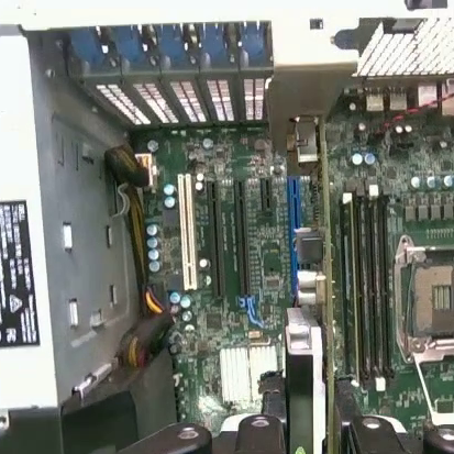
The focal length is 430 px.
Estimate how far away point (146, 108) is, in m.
0.280
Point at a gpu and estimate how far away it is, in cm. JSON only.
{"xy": [306, 431], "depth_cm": 13.3}
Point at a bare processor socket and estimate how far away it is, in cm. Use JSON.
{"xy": [443, 294], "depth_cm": 34.8}
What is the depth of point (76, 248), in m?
0.225
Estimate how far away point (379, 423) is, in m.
0.110
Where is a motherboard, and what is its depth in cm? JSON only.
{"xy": [229, 354], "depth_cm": 33.8}
